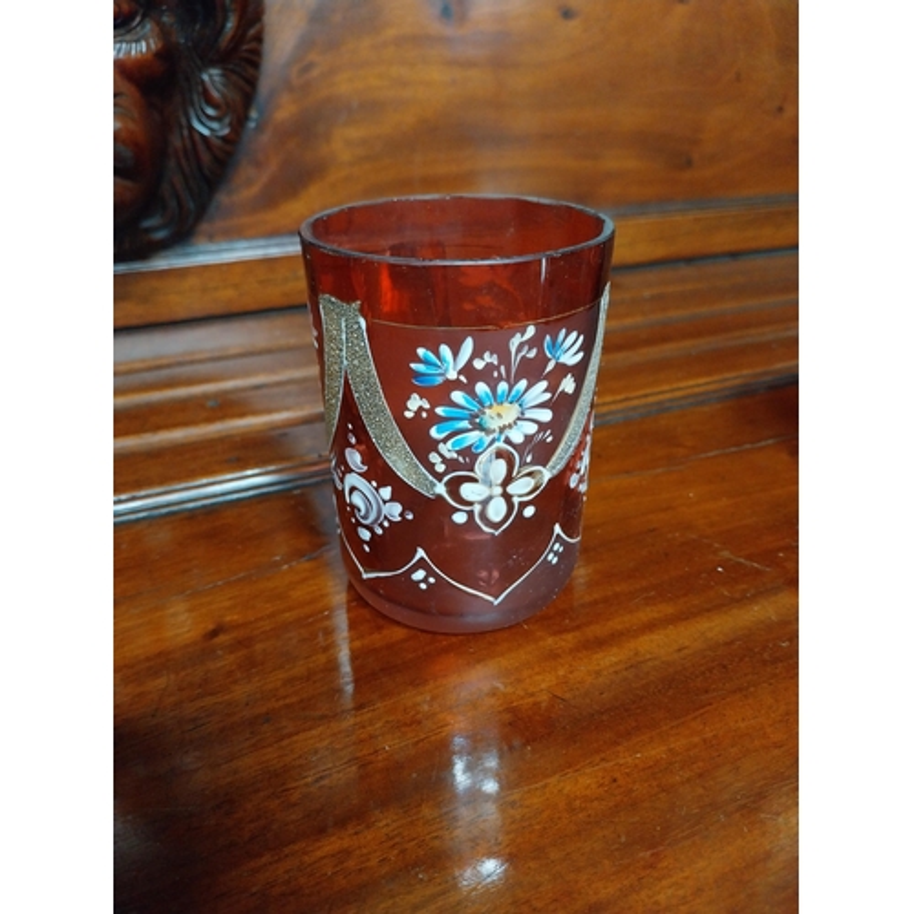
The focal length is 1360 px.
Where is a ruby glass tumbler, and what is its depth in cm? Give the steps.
Pixel: (457, 397)
Endpoints: (457, 196), (461, 631)
Span in the image = sqrt((461 - 457)**2 + (631 - 196)**2) = 435 px
True span ~ 9.6 cm
Depth = focal length * true span / span in the image = 1360 * 9.6 / 435 = 30.0 cm
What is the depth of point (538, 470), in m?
0.30
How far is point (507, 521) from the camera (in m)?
0.30
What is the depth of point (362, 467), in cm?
30.7
